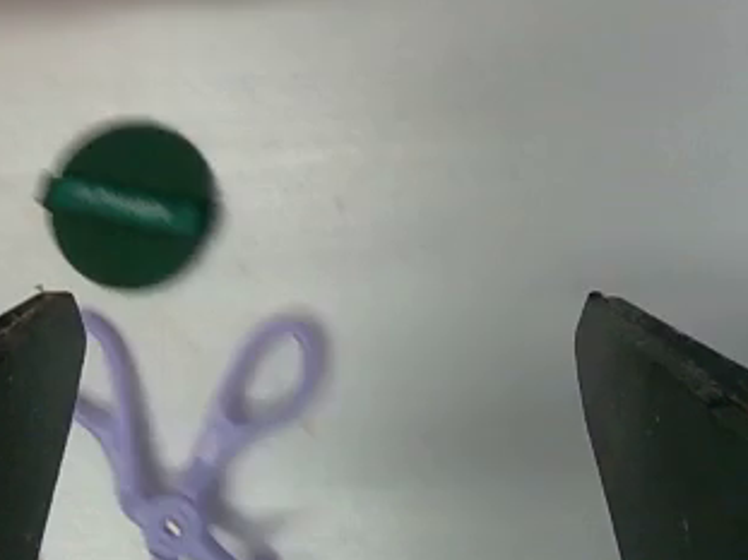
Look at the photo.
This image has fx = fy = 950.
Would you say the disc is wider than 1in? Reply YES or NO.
YES.
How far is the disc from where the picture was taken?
It's about 11.4in away.
